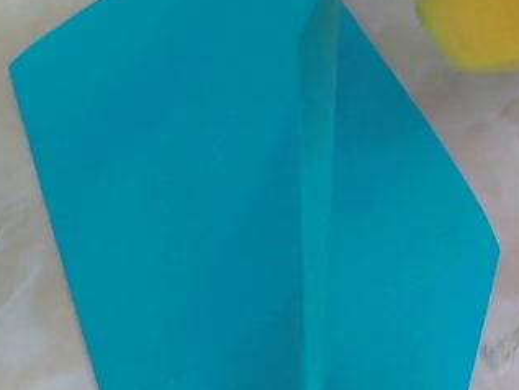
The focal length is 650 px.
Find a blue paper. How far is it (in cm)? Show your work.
Position in the image: (162, 100)
Endpoints: (64, 262), (450, 159)
Size in the image = √((450 − 64)² + (262 − 159)²) = 400 px
True size ≈ 9.4 cm
Depth = focal length × true size ÷ size in the image = 650 × 9.4 ÷ 400 = 15.3 cm
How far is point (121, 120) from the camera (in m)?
0.159
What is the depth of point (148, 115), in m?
0.160
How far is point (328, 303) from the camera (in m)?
0.142
